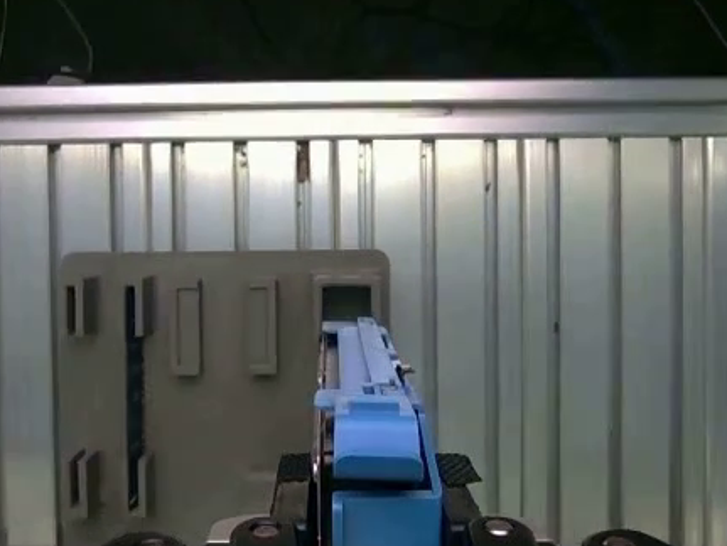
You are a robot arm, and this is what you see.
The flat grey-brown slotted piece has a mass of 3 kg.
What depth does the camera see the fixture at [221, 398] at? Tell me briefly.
It's roughly 0.423 m from the lens.

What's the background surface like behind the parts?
It's a shiny, silvery metal surface with parallel grooves running up to a crossbar.

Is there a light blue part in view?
Yes, near the bottom centre.

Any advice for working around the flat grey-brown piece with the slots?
Approach it slowly and line up with the slot first so you don't knock its raised tabs.

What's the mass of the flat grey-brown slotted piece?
3 kg

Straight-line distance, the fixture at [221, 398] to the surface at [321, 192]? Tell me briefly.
Close to 0.144 m.

